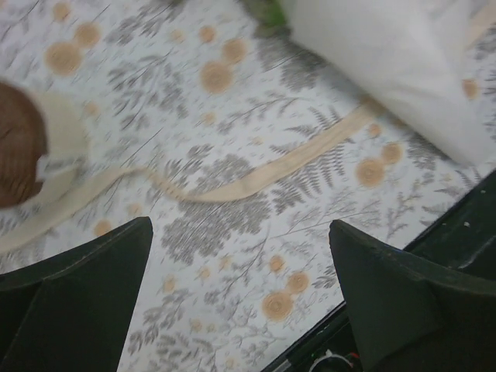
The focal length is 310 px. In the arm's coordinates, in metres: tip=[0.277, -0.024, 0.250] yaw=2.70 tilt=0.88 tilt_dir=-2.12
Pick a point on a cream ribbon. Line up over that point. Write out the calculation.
Cream ribbon: pixel (266, 174)
Spot straight below the gripper: (217, 202)
Offset right in the picture ≈ 0.062 m
Offset up in the picture ≈ 0.035 m
Picture right, in the arm's axes = (cos(yaw), sin(yaw)) = (cos(2.70), sin(2.70)) = (-0.904, 0.427)
Picture up, in the arm's axes = (-sin(yaw), cos(yaw)) = (-0.427, -0.904)
Move = offset right * picture right + offset up * picture up = 0.062 * (-0.904, 0.427) + 0.035 * (-0.427, -0.904) = (-0.071, -0.005) m
Target = tip + move = (0.277, -0.024) + (-0.071, -0.005) = (0.206, -0.029) m
Length of the move = sqrt((-0.071)^2 + (-0.005)^2) = 0.071 m
Lined up already (within 0.02 m)? 0.071 >= 0.02, so no
